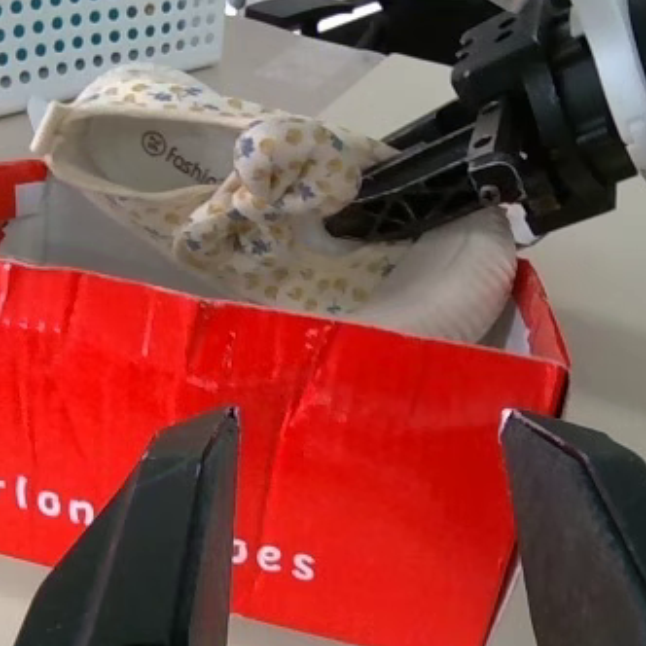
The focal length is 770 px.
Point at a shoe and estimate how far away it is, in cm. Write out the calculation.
Position in the image: (230, 181)
Edges: (40, 126), (510, 289)
Size in pixels = sqrt((510 - 40)^2 + (289 - 126)^2) = 497 px
True size ≈ 15.8 cm
Distance = focal length * true size / size in pixels = 770 * 15.8 / 497 = 24.5 cm
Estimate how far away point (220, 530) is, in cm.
8.3
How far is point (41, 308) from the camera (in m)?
0.185
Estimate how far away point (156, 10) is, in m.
0.514
